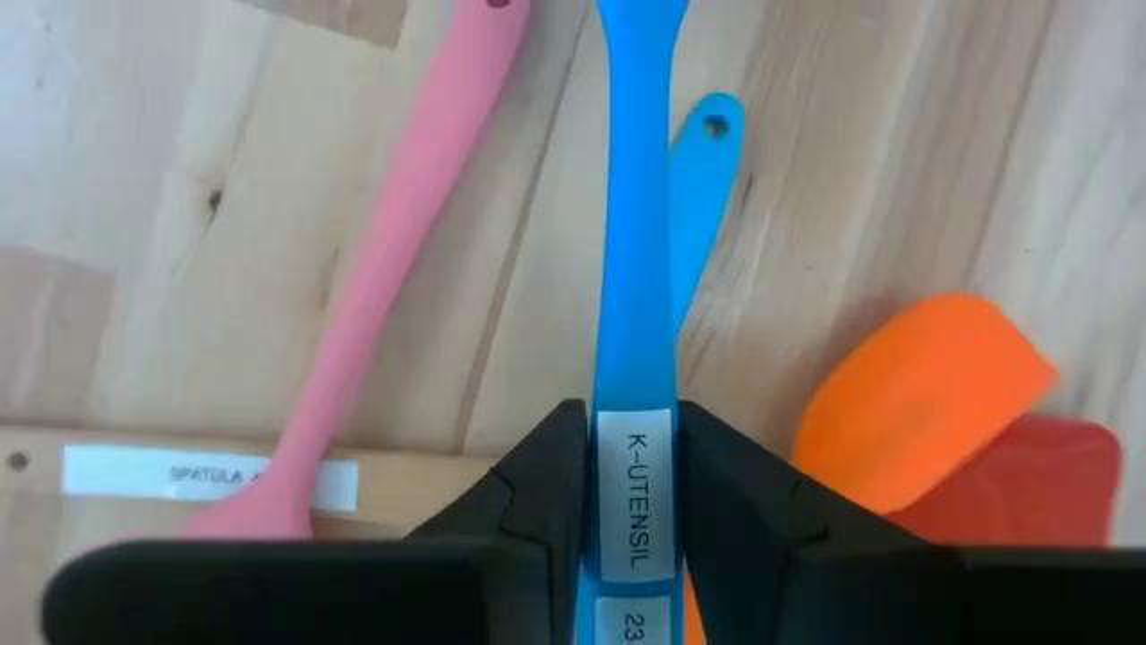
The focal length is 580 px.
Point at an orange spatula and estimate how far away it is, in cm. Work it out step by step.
Location: (921, 396)
Endpoints: (863, 345), (963, 461)
Apparent size = √((963 - 863)² + (461 - 345)²) = 153 px
Actual size ≈ 3.7 cm
Distance = focal length · actual size / apparent size = 580 · 3.7 / 153 = 14.0 cm
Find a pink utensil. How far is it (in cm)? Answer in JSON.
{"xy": [264, 513], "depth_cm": 14.1}
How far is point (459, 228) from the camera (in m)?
0.150
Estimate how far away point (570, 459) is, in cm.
7.8
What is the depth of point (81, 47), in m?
0.142
